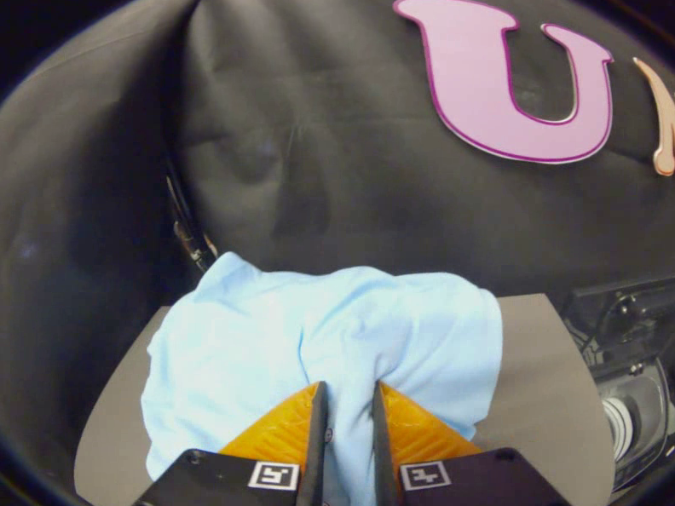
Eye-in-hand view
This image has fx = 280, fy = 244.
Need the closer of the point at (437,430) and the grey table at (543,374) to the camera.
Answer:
point at (437,430)
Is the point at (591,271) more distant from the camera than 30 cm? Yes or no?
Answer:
yes
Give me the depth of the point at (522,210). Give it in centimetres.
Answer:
34.1
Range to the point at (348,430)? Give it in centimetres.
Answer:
9.9
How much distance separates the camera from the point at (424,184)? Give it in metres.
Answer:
0.355
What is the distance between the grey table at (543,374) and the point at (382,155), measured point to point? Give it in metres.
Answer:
0.325
